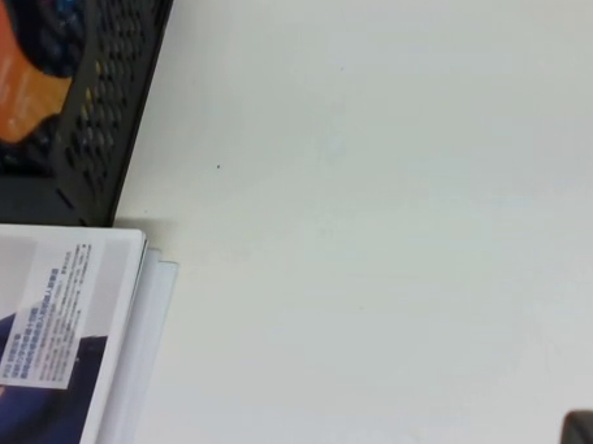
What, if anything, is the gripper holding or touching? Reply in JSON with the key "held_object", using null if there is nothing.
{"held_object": null}

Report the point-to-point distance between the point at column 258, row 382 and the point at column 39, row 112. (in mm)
220mm

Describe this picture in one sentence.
A mostly empty white surface has a black perforated basket at the upper left, a stack of what look like books or boxes with a printed label at the lower left, and a small dark object at the lower right edge.

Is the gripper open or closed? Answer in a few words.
Can't tell from this view

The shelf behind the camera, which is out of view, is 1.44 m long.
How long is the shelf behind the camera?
The shelf behind the camera is 1.44 m long.

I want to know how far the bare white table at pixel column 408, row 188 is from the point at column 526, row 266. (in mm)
98mm

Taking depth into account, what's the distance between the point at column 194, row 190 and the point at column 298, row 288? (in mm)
116mm

